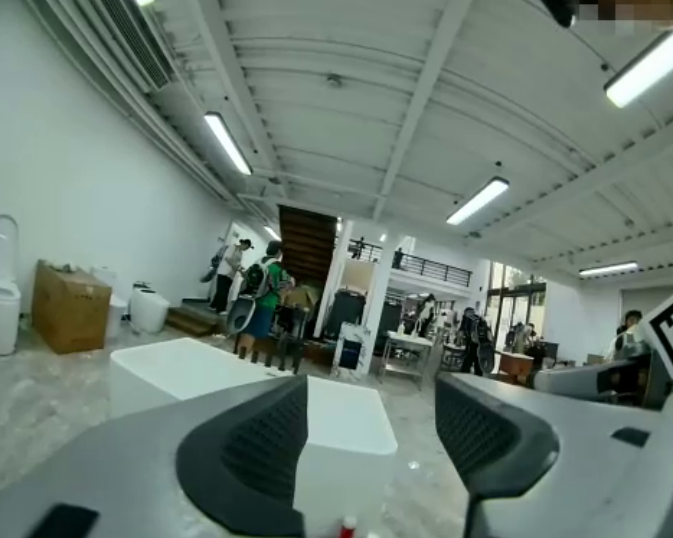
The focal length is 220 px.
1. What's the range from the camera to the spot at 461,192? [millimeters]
2582
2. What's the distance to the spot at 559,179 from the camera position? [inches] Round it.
60
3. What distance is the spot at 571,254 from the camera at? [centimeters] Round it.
277
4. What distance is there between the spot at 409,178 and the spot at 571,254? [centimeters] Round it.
366
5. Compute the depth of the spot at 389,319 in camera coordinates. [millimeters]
3932
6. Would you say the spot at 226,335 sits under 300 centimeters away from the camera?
no
